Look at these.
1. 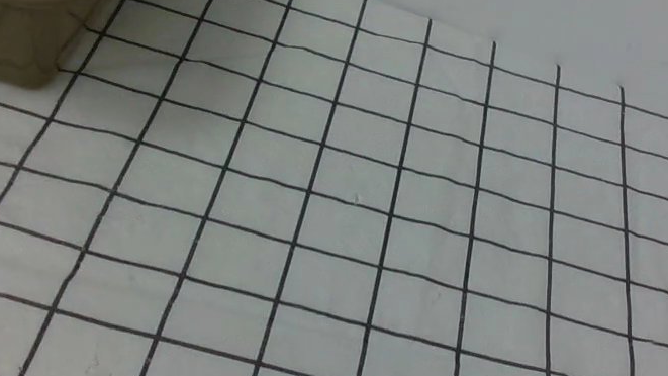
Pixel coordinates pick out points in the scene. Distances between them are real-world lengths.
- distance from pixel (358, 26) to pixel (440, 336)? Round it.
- 10 inches
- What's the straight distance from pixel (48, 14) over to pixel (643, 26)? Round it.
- 15 inches
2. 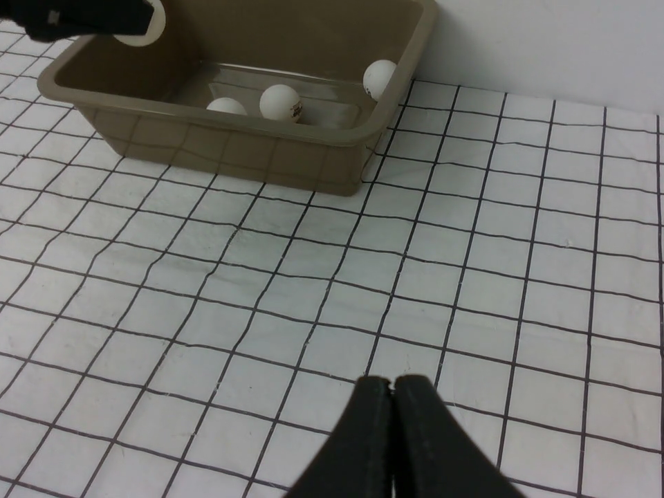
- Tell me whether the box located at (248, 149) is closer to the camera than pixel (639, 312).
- No
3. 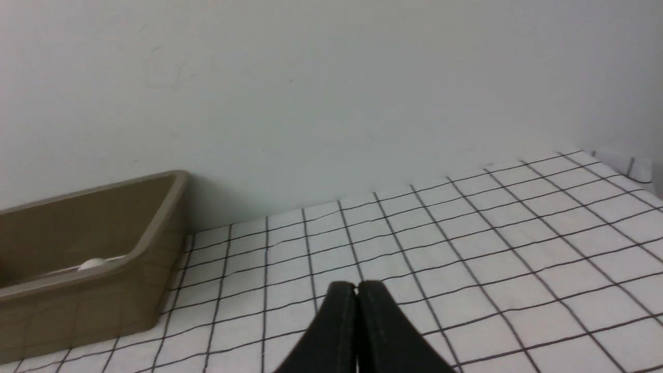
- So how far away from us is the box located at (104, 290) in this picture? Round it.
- 16 inches
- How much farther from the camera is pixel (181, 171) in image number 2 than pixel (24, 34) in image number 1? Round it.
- 4 inches
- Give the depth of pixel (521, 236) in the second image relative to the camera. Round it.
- 20 inches
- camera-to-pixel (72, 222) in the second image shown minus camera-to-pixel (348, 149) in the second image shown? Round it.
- 3 inches
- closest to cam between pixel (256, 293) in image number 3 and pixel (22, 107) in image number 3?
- Pixel (256, 293) in image number 3
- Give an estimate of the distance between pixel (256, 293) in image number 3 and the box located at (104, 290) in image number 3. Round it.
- 5 inches
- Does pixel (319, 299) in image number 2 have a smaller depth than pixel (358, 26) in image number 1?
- Yes
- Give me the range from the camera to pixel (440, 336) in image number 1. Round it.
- 18 inches
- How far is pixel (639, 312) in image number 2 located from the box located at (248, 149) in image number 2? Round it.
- 13 inches
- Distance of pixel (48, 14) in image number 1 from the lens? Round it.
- 18 inches
